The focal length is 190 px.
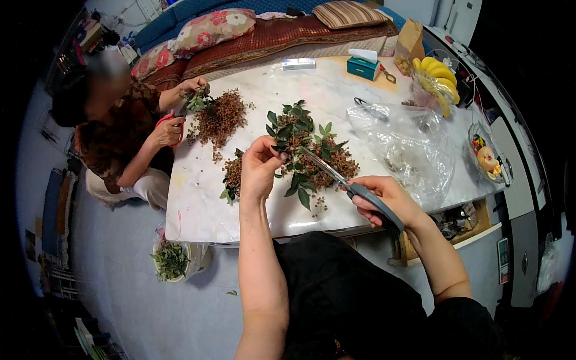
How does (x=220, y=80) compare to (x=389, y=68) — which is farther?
(x=220, y=80)

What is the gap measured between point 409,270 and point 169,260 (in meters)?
1.105

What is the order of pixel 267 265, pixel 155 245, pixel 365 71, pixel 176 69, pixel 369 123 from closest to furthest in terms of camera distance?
pixel 267 265, pixel 369 123, pixel 365 71, pixel 155 245, pixel 176 69

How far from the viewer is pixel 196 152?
22.08 inches

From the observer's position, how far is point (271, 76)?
0.664m

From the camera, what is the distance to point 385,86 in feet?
1.924

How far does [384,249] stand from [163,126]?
1030 mm

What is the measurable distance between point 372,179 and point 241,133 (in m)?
0.452

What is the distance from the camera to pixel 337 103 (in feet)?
1.885

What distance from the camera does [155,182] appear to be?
0.548 metres

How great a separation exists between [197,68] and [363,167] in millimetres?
1217

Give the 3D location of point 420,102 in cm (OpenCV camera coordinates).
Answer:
(41.4, -29.0, 47.6)

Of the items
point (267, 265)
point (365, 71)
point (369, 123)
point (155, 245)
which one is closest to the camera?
point (267, 265)

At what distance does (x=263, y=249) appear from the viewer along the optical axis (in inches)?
12.19

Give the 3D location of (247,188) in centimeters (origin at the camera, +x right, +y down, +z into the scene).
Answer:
(-8.9, 0.0, 31.4)

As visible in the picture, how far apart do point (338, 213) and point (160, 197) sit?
644 millimetres

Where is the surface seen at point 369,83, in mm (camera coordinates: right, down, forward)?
(280, -410, 601)

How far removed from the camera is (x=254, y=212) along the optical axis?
32.0 cm

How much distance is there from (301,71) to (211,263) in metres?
1.032

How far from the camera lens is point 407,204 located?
0.788 ft

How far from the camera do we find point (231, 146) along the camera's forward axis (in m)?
0.556

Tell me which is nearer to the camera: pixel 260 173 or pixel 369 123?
pixel 260 173

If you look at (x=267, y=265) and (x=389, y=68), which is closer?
(x=267, y=265)
